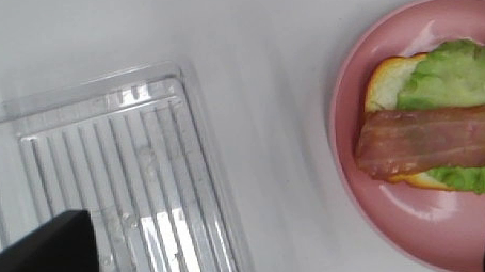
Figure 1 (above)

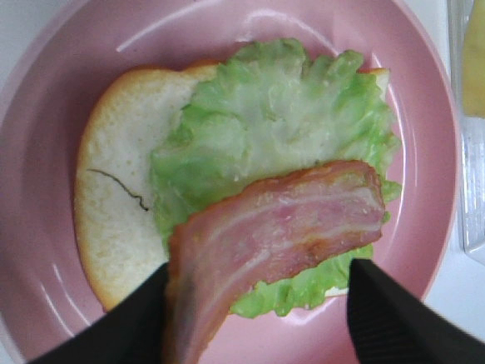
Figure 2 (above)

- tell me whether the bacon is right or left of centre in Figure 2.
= right
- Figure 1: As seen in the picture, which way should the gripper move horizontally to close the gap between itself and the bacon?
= right
